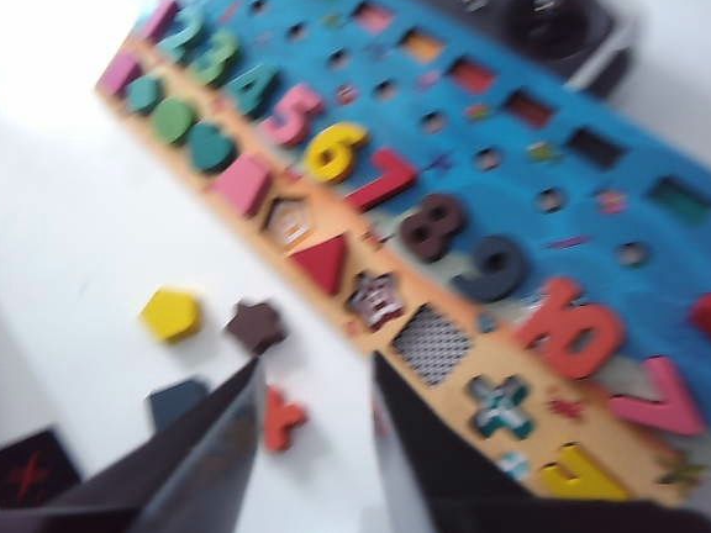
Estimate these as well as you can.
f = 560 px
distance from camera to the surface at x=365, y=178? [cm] 32.1 cm.
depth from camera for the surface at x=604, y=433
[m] 0.255 m.
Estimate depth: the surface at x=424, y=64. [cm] 32.2 cm.
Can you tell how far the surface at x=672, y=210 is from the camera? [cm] 26.0 cm.
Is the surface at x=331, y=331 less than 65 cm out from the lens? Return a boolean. True
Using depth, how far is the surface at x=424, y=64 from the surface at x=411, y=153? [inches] 2.1 in.
